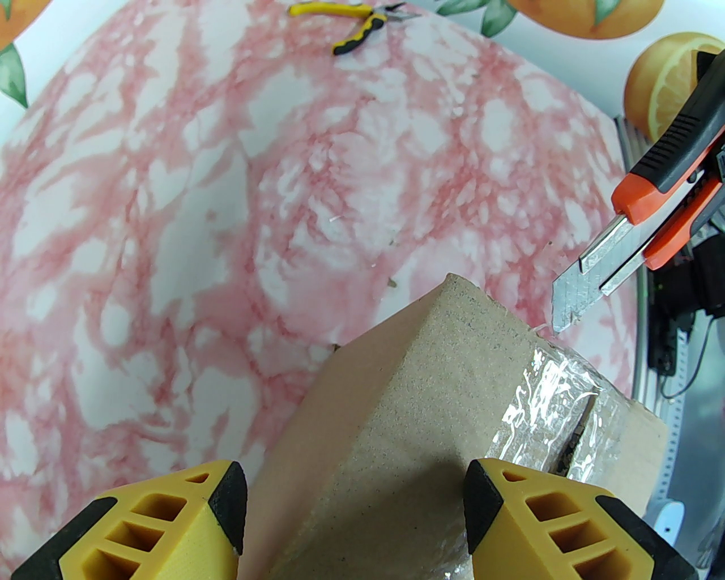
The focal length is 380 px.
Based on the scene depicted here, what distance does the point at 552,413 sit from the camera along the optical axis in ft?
0.33

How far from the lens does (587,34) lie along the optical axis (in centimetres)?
35.6

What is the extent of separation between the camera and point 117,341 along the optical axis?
8.66 inches

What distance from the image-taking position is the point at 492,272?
29.9 cm

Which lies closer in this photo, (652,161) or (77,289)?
(652,161)

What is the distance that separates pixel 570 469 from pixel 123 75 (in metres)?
0.43

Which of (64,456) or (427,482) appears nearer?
(427,482)

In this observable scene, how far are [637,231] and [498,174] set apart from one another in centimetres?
27.0

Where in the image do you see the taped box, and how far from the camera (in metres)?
[431, 406], 0.091 metres

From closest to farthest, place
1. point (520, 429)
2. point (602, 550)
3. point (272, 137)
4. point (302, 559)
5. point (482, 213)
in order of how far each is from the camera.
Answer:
1. point (602, 550)
2. point (302, 559)
3. point (520, 429)
4. point (272, 137)
5. point (482, 213)

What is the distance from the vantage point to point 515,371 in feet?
0.32

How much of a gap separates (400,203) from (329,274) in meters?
0.08

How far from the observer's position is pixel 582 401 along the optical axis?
0.10m

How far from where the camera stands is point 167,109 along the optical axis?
0.27 metres

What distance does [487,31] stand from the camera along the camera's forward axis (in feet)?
1.40

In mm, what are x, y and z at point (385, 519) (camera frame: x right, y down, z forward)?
(8, 56, 81)

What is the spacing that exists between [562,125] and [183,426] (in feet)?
1.65

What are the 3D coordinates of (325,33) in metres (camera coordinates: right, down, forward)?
(-0.030, -0.274, 0.332)
